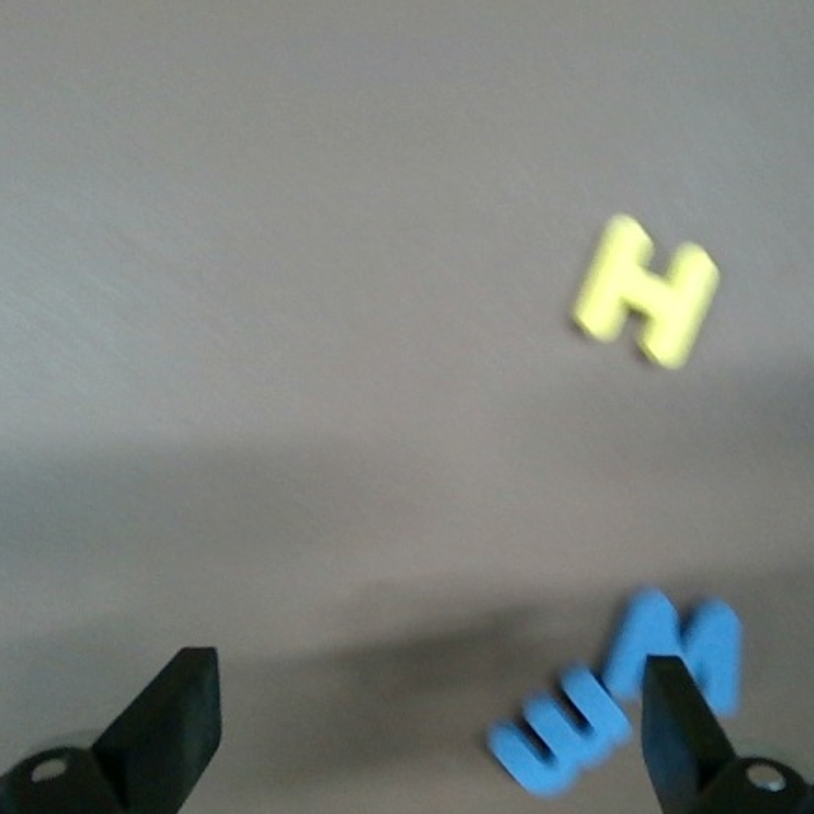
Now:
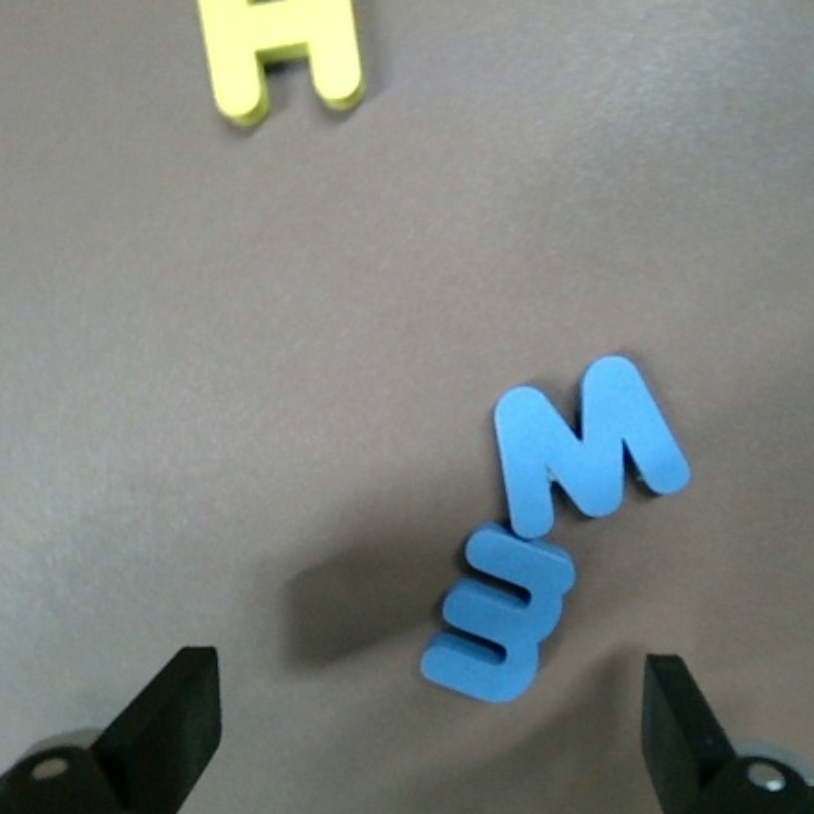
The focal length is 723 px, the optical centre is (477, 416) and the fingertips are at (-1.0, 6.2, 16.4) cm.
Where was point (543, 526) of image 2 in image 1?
[624, 687]
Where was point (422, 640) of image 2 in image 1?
[494, 716]
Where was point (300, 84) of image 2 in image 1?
[630, 327]
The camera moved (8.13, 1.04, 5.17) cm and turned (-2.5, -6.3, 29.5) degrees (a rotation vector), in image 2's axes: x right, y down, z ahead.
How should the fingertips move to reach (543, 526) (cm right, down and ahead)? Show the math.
Same point in image 1: (624, 687)
Lens distortion: small
Corrected for the turn = (624, 687) rotated by (2.5, 6.3, -29.5) degrees = (814, 533)
Disparity in x = 814 − 543 = 271 px
Pixels from centre = 814 − 477 = 337 px
Depth = (focal length × move right − pixels from centre × move ahead) / disparity = (723 × 8.13 − 337 × 5.17) / 271 = (5877.99 − 1742.29) / 271 = 4135.7 / 271 = 15.3 cm
Right of the camera = (x − centre x) × depth / focal length = (543 − 477) × 15.3 / 723 = 1.4 cm
Down from the camera = (y − centre y) × depth / focal length = (526 − 416) × 15.3 / 723 = 2.3 cm
From the fingertips = (right, down, depth) − fingertips = (1.4, 2.3, 15.3) − (-1.0, 6.2, 16.4) = (2.4, -3.9, -1.1) cm
Would the fingertips close on that exact spot? no
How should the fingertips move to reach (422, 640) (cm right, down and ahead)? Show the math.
Same point in image 1: (494, 716)
Lens distortion: small
Corrected for the turn = (494, 716) rotated by (2.5, 6.3, -29.5) degrees = (709, 619)
Disparity in x = 709 − 422 = 287 px
Pixels from centre = 709 − 477 = 232 px
Depth = (focal length × move right − pixels from centre × move ahead) / disparity = (723 × 8.13 − 232 × 5.17) / 287 = (5877.99 − 1199.44) / 287 = 4678.55 / 287 = 16.3 cm
Right of the camera = (x − centre x) × depth / focal length = (422 − 477) × 16.3 / 723 = -1.2 cm
Down from the camera = (y − centre y) × depth / focal length = (640 − 416) × 16.3 / 723 = 5.1 cm
From the fingertips = (right, down, depth) − fingertips = (-1.2, 5.1, 16.3) − (-1.0, 6.2, 16.4) = (-0.2, -1.1, -0.1) cm
Would the fingertips close on that exact spot? maybe
